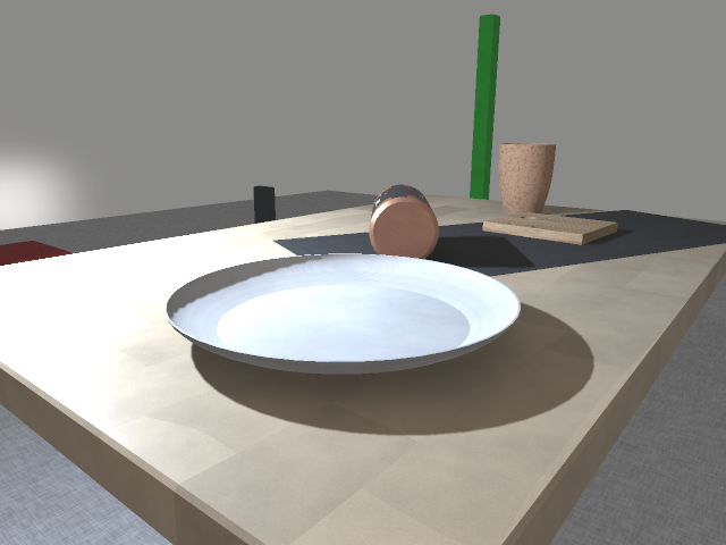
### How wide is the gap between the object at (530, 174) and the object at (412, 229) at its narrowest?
254 millimetres

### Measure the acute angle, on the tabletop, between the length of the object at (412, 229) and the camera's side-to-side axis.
88 degrees

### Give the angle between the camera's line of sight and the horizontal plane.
15 degrees

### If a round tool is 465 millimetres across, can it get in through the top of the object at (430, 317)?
No

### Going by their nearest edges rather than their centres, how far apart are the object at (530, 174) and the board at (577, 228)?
42 millimetres

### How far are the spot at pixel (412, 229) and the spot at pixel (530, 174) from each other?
373 millimetres

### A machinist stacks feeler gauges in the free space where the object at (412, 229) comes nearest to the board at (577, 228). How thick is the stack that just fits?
112 millimetres

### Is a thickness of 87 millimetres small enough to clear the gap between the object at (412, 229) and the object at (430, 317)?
No

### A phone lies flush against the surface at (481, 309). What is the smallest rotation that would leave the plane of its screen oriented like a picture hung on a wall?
64 degrees

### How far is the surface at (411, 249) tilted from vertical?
0 degrees

